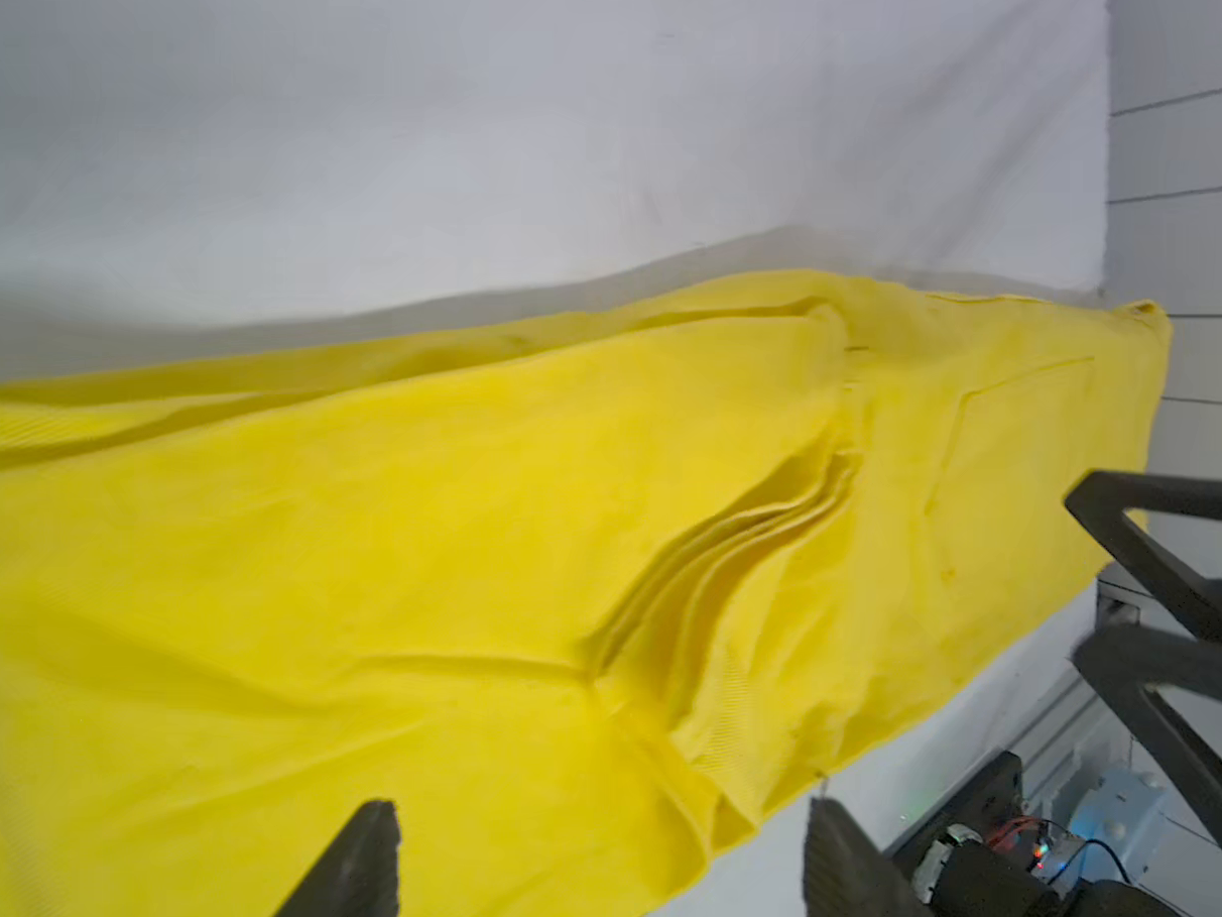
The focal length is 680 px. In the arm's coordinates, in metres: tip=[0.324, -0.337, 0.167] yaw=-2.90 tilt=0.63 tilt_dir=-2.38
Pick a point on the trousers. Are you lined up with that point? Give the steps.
Trousers: pixel (372, 572)
Going straight down, the gripper lands at: (322, 553)
Gap right in the picture ≈ 0.015 m
Gap up in the picture ≈ -0.009 m
Picture right, in the arm's axes = (cos(yaw), sin(yaw)) = (cos(-2.90), sin(-2.90)) = (-0.971, -0.239)
Picture up, in the arm's axes = (-sin(yaw), cos(yaw)) = (0.239, -0.971)
Move = gap right × picture right + gap up × picture up = 0.015 × (-0.971, -0.239) + (-0.009) × (0.239, -0.971) = (-0.017, 0.005) m
Target = tip + move = (0.324, -0.337) + (-0.017, 0.005) = (0.307, -0.332) m
Length of the move = √((-0.017)² + 0.005²) = 0.018 m
Lined up (within 0.02 m)? 0.018 < 0.02, so yes
